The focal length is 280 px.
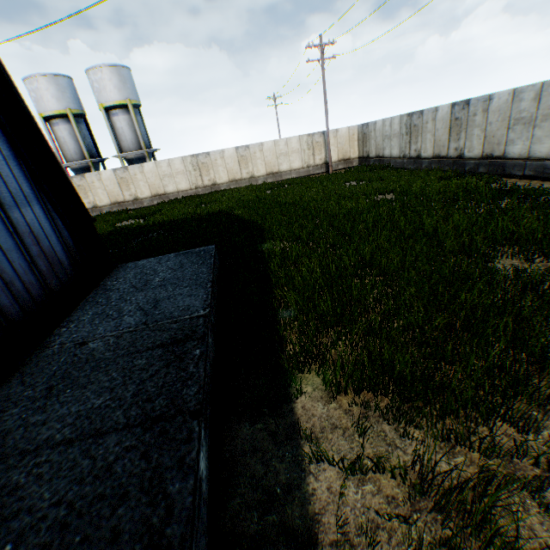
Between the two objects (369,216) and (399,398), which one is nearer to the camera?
(399,398)

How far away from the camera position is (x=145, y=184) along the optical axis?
25266mm

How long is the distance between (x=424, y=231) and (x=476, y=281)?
312 cm

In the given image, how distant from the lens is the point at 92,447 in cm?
289

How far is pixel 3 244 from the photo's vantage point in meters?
5.09

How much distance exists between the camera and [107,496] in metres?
2.43

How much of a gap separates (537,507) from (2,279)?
309 inches

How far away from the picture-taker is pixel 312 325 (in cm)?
486

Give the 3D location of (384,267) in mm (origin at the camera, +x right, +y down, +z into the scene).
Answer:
(2565, -171, 6438)

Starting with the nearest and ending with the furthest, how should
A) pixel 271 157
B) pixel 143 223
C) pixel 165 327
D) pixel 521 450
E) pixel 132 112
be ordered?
pixel 521 450 → pixel 165 327 → pixel 143 223 → pixel 271 157 → pixel 132 112

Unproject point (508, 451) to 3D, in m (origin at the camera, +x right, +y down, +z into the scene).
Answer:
(2.28, 1.72, 2.68)

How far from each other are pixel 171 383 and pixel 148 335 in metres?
1.43

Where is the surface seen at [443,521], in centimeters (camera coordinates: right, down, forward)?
(144, 211, 236)

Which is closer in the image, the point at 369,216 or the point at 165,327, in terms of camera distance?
the point at 165,327

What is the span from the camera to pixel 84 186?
24.5 metres

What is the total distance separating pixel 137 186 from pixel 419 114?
23.4 m

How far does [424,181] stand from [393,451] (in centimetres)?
1414

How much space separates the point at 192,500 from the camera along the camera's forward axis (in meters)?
2.31

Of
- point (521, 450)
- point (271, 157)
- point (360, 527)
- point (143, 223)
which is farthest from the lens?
point (271, 157)

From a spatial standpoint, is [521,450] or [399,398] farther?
[399,398]

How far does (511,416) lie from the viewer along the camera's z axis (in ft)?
9.71

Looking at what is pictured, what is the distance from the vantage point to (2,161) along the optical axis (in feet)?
18.0

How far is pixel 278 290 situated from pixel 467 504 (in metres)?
4.15
